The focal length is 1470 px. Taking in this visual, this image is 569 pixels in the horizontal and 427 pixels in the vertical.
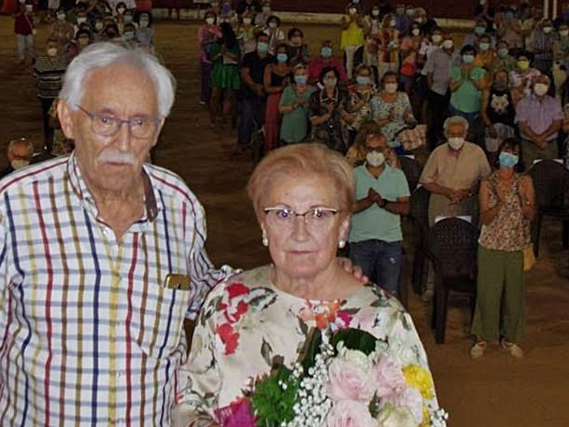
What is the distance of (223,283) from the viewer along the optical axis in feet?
15.0

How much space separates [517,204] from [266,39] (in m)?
12.2

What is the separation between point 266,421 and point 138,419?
63 centimetres

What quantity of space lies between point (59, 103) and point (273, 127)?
49.6ft

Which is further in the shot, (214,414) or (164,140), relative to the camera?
(164,140)

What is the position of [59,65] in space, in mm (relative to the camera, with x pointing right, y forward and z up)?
(-3210, 20804, 2108)

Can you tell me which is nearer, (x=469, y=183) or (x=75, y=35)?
(x=469, y=183)

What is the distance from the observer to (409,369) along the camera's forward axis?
165 inches

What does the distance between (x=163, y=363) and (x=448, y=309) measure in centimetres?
950

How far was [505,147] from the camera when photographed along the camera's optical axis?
12739 mm

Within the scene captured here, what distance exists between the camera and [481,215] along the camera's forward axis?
12.3 metres

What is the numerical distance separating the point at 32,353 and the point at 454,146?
971cm

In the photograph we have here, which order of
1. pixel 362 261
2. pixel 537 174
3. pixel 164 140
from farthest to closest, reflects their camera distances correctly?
pixel 164 140 → pixel 537 174 → pixel 362 261

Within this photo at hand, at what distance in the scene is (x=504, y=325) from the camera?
12.7 meters

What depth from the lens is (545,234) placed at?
1744cm

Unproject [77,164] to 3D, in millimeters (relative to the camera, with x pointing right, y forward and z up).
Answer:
(-643, 4534, 151)

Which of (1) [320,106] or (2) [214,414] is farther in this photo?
(1) [320,106]

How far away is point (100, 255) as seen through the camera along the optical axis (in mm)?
4466

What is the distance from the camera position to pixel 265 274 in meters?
4.62

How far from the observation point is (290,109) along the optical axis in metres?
18.9

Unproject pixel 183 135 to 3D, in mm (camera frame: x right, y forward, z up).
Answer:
(-1639, 23863, 1277)

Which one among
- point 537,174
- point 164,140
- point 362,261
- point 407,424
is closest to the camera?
point 407,424

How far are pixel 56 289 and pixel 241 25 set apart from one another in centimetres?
2287
